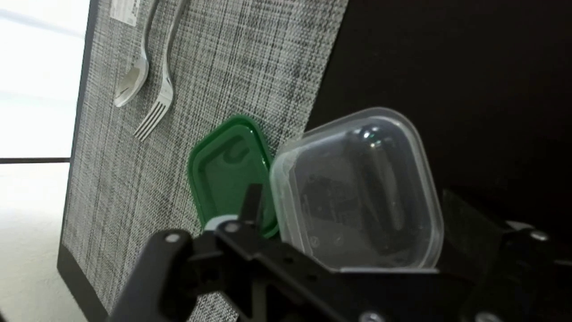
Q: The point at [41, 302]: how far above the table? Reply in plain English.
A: Its height is 3.3 cm.
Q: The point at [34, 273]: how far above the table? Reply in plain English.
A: Its height is 2.4 cm.
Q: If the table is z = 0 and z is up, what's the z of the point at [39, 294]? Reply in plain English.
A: It's 3.1 cm up.
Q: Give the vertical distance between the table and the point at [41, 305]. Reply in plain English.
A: Its height is 3.4 cm.
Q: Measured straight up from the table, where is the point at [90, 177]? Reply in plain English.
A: Its height is 0.0 cm.
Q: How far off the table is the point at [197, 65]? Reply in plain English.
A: It's 0.0 cm up.
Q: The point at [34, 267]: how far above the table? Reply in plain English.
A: Its height is 2.1 cm.
